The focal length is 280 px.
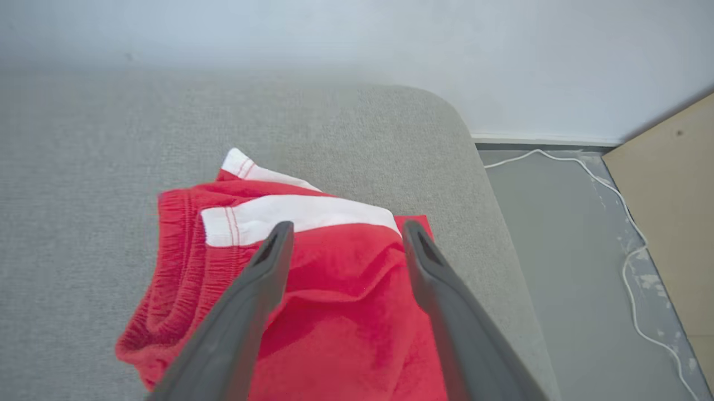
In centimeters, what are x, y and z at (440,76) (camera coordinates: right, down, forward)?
(15.8, -22.7, 50.3)

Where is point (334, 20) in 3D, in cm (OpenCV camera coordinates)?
(-2.9, -25.1, 38.2)

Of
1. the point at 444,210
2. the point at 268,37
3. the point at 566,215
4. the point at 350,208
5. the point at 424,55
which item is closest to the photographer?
the point at 350,208

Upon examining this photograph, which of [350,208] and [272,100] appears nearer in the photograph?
[350,208]

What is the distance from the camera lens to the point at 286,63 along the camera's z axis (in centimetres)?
43.8

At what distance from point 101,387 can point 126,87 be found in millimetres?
262

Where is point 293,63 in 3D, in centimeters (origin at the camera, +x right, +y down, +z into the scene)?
(-9.9, -21.8, 44.0)

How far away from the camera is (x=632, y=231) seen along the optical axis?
775 mm

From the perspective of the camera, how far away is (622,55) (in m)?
0.504

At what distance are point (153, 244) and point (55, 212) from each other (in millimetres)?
79

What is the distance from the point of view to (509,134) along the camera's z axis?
0.719 meters

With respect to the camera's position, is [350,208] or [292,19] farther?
[292,19]

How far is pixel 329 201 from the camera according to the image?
7.20 inches

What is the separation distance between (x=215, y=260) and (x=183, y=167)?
0.128 m

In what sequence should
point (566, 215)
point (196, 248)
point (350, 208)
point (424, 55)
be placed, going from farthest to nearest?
1. point (566, 215)
2. point (424, 55)
3. point (350, 208)
4. point (196, 248)

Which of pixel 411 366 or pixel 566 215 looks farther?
pixel 566 215

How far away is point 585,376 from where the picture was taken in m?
0.591

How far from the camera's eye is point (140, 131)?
0.244 metres

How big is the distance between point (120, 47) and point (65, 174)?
10.83 inches

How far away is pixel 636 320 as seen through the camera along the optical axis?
670mm

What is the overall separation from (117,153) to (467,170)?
0.353 m

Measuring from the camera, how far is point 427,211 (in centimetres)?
28.0

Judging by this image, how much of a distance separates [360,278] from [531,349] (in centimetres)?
21.5
